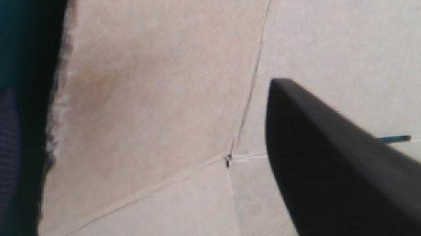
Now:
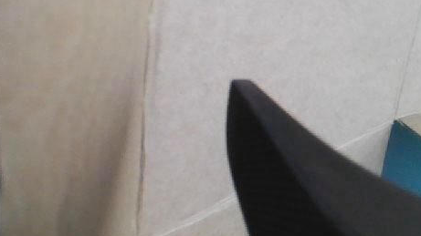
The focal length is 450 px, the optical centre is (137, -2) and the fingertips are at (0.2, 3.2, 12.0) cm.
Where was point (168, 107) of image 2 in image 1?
[281, 42]
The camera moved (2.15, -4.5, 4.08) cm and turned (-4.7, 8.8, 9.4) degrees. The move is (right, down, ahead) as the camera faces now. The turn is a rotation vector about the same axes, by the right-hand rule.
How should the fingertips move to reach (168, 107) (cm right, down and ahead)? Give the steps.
In image 1: (281, 42)
Lens distortion: small
Corrected for the turn = (281, 42) rotated by (4.7, -8.8, -9.4) degrees = (210, -13)
Parallax in y = -13 - 107 = -120 px
Pixels from centre = -13 - (-2) = -11 px
Depth = (focal length * move down - pixels from centre * move ahead) / parallax = (450 * (-4.5) - (-11) * 4.08) / (-120) = (-2025 - (-44.88)) / (-120) = -1980.12 / (-120) = 16.5 cm
Right of the camera = (x - centre x) * depth / focal length = (168 - 137) * 16.5 / 450 = 1.1 cm
Down from the camera = (y - centre y) * depth / focal length = (107 - (-2)) * 16.5 / 450 = 4.0 cm
From the fingertips = (right, down, depth) - fingertips = (1.1, 4.0, 16.5) - (0.2, 3.2, 12.0) = (0.9, 0.8, 4.5) cm
Would the fingertips close on that exact spot? no
